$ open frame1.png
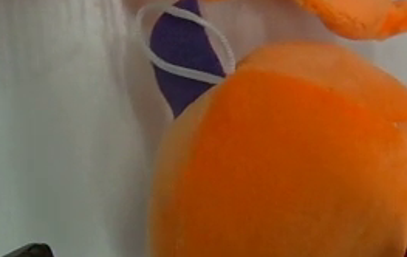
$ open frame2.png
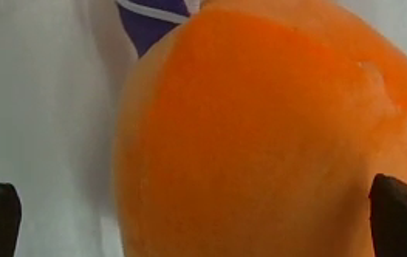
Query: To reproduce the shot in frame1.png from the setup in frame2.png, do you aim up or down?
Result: Up
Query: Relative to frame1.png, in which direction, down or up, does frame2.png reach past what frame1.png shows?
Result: Down
